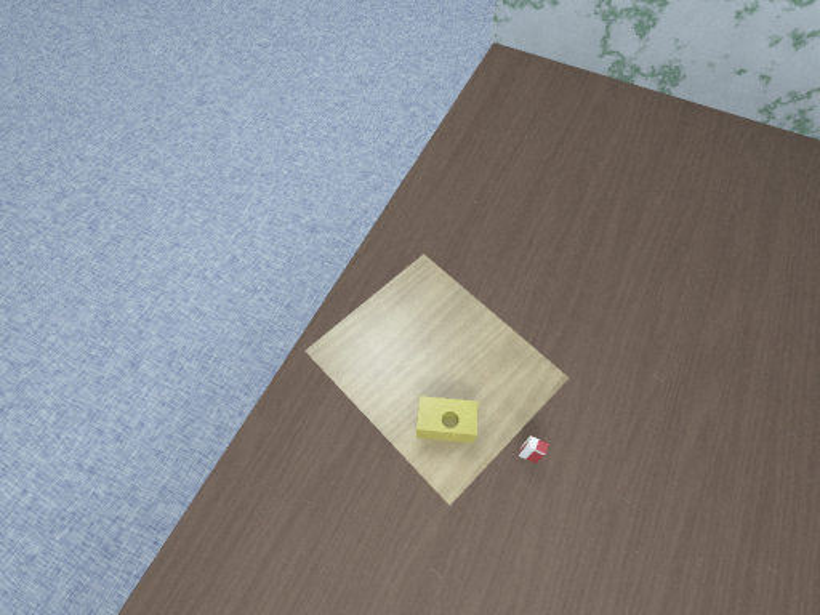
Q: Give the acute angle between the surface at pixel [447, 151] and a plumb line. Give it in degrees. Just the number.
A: 90
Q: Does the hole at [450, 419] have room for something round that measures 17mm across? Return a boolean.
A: True
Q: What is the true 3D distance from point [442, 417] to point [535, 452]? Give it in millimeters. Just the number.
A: 143
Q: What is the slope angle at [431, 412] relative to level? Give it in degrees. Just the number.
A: 0
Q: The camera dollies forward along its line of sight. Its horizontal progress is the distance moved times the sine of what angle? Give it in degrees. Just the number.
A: 28
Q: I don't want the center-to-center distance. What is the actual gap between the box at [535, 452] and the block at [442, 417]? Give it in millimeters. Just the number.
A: 70
